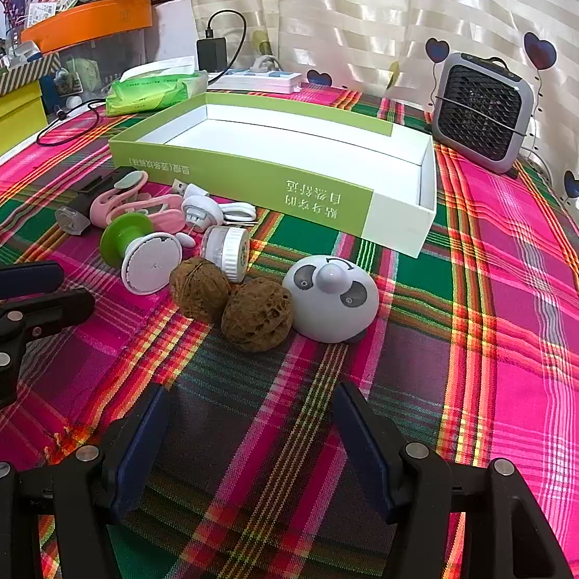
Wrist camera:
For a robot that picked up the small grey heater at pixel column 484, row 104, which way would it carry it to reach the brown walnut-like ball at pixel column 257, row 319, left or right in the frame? Left
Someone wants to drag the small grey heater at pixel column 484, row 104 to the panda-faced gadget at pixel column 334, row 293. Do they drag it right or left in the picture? Left
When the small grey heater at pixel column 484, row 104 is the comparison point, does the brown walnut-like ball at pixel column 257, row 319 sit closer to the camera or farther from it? Closer
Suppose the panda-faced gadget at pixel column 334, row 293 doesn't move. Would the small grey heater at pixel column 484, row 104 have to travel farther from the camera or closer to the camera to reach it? Closer
